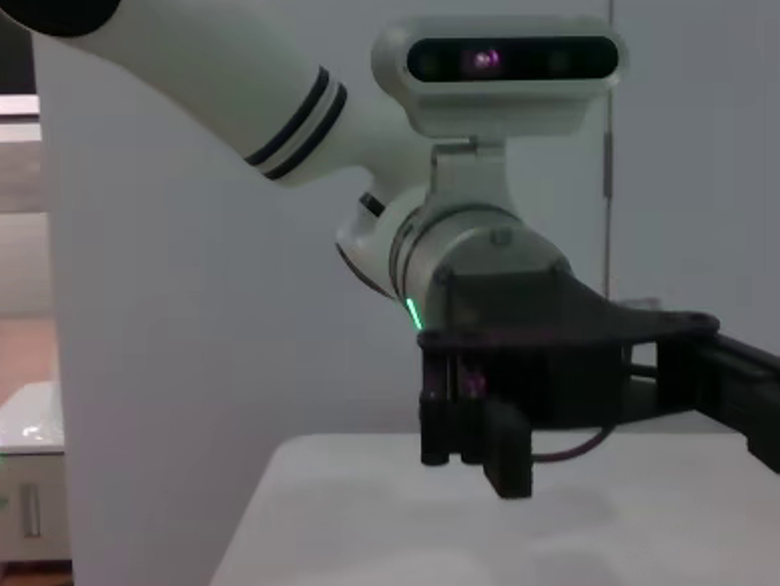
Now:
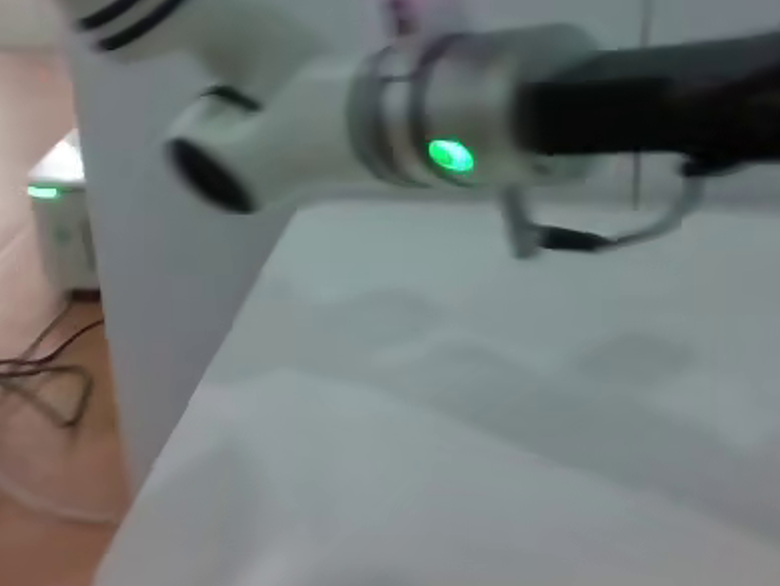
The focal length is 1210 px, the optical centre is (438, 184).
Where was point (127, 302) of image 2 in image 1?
[98, 545]
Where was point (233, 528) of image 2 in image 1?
out of view
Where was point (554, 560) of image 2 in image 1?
out of view
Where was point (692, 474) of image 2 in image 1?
out of view
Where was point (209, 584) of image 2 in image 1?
out of view
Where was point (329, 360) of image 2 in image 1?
[323, 577]
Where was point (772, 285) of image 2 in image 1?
[742, 498]
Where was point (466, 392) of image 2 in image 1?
out of view
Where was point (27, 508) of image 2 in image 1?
out of view
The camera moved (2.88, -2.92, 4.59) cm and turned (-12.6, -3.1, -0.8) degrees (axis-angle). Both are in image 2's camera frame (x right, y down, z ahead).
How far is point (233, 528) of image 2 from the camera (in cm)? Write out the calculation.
In image 1: out of view, so can't triangulate
Depth ~ 48.7 cm
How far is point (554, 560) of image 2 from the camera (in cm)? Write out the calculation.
In image 1: out of view, so can't triangulate
Depth ~ 46.5 cm
